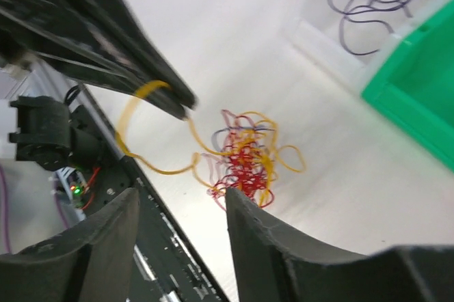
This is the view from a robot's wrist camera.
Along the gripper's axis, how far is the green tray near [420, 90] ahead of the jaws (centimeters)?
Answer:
~16.6 cm
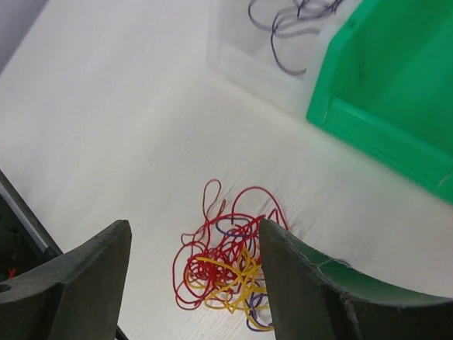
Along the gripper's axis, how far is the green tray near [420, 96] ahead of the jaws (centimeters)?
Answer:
~14.0 cm
